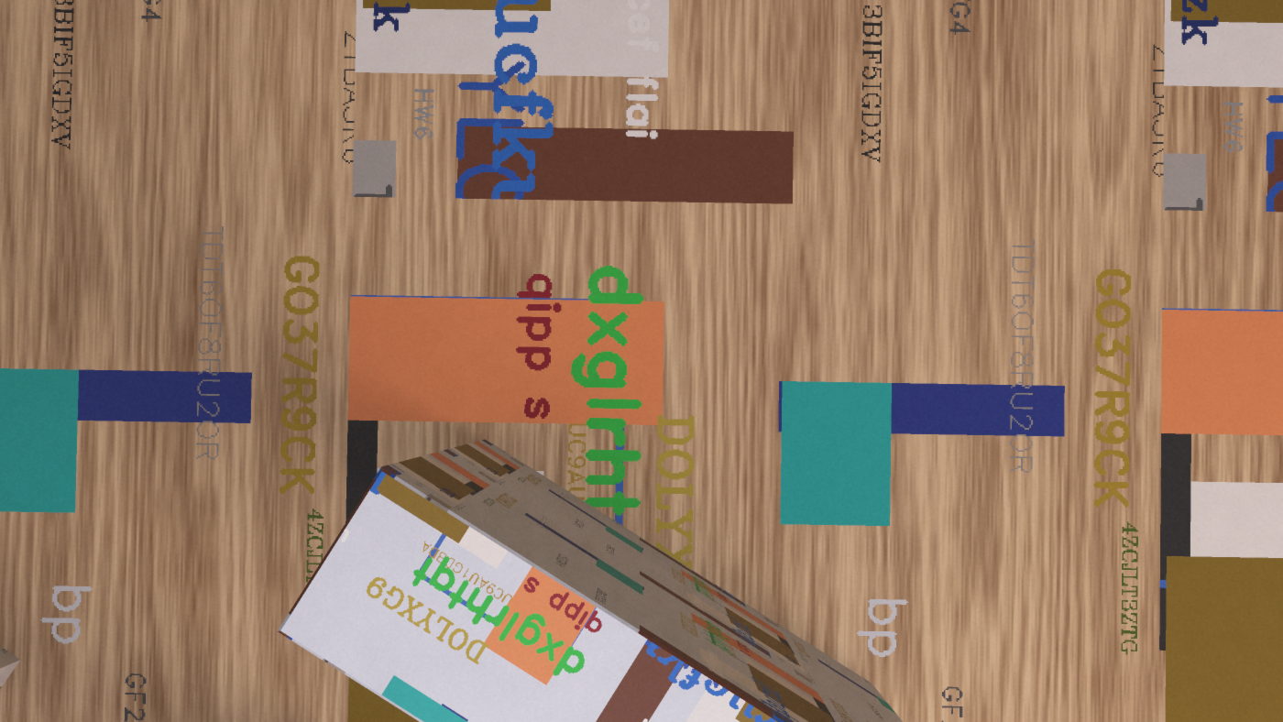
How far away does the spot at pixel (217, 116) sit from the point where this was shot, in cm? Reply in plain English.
Along the camera's viewing axis, the spot at pixel (217, 116) is 67.7 cm out.
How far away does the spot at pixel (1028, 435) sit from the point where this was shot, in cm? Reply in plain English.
Along the camera's viewing axis, the spot at pixel (1028, 435) is 67.4 cm out.
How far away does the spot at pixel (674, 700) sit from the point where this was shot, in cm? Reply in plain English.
Along the camera's viewing axis, the spot at pixel (674, 700) is 40.0 cm out.
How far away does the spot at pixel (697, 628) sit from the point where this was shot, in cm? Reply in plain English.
Along the camera's viewing axis, the spot at pixel (697, 628) is 48.2 cm out.
